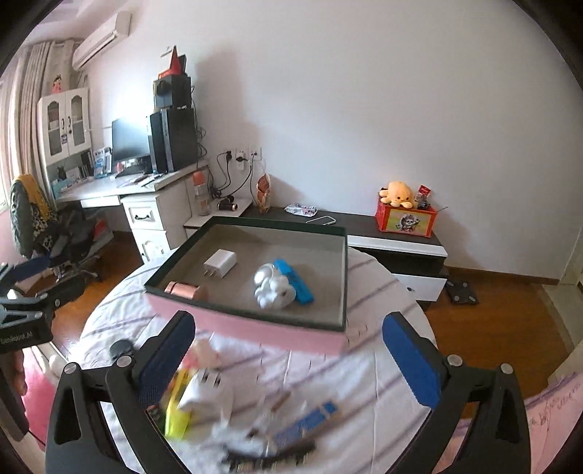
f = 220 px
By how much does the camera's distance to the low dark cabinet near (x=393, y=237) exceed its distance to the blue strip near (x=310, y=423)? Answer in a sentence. It's 93.3 centimetres farther away.
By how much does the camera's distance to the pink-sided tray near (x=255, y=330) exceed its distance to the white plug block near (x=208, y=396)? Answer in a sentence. It's 8.6 centimetres farther away.
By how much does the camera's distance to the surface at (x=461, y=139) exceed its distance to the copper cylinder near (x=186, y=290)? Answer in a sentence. It's 64.8 centimetres farther away.
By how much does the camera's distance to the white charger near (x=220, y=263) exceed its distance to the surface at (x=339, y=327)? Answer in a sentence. It's 14.7 centimetres farther away.
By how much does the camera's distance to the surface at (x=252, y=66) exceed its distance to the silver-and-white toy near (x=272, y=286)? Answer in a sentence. It's 68.4 centimetres farther away.
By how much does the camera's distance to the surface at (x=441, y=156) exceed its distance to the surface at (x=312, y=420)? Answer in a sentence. It's 85.6 centimetres farther away.
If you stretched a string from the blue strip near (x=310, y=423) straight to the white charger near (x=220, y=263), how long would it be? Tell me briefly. Looks like 28.3 centimetres.
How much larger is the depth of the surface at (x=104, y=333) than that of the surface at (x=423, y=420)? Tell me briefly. 9.1 centimetres more distance.
